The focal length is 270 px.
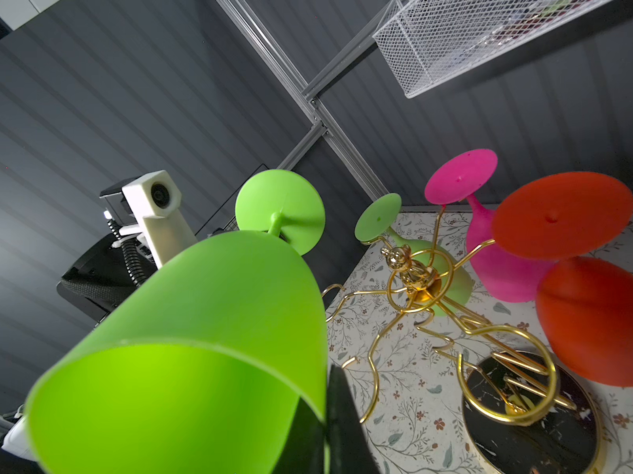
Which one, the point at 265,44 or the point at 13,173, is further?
the point at 265,44

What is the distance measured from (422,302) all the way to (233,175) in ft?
2.129

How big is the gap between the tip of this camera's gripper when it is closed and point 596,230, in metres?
0.182

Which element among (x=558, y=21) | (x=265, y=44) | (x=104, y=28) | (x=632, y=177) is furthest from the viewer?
(x=265, y=44)

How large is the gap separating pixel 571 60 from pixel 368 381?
2.031 feet

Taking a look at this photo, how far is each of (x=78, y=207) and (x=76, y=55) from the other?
0.313 m

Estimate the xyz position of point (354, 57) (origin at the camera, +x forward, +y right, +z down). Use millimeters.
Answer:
(572, 85, -369)

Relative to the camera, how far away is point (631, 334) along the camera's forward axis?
7.55 inches

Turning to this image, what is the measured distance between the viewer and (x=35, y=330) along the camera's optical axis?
23.96 inches

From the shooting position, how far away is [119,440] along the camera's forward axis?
9.0cm

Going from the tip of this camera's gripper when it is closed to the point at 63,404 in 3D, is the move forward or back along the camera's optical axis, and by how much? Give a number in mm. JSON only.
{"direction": "back", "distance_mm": 17}

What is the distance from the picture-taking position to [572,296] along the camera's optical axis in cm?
20.2

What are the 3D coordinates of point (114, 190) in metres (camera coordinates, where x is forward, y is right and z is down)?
(0.214, -0.157, -0.035)

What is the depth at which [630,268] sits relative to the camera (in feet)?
1.213

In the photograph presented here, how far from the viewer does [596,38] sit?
1.067 feet

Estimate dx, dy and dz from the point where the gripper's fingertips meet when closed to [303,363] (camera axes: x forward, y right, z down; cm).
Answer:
(-2.3, -0.6, -1.7)

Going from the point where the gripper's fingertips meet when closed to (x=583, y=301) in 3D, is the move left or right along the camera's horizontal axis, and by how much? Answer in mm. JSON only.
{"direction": "right", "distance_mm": 204}

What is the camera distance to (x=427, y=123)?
1.986 ft

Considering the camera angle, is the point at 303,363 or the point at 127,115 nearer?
the point at 303,363

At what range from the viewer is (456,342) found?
486 millimetres

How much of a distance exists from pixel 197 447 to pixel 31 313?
76.5 cm

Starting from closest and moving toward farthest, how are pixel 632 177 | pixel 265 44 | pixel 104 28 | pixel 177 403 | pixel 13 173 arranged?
pixel 177 403
pixel 632 177
pixel 13 173
pixel 104 28
pixel 265 44

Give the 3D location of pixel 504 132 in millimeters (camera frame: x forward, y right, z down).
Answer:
(500, 369, -191)

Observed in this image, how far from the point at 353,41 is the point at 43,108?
66.7 cm

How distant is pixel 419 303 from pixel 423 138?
53.2 cm

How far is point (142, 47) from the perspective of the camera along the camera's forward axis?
2.107 feet

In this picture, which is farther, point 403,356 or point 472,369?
point 403,356
